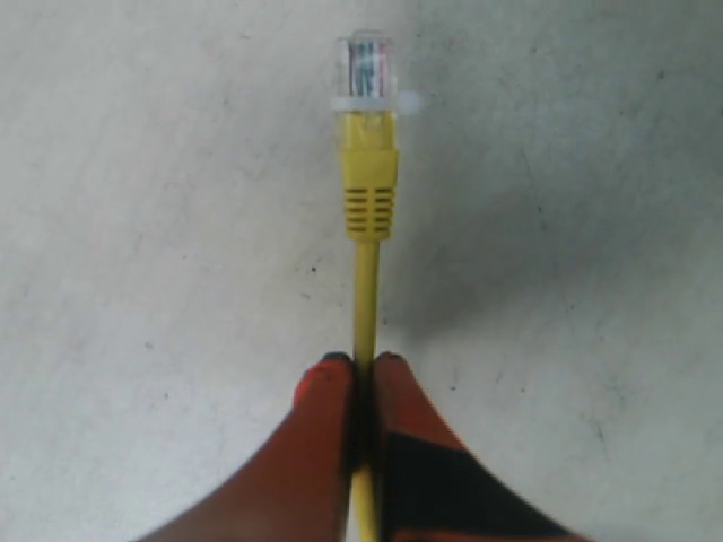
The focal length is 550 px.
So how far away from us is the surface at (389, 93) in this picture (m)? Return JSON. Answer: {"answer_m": 0.098}
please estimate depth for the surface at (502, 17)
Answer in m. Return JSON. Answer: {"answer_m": 0.139}
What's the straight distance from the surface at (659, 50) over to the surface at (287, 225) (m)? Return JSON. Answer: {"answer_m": 0.103}
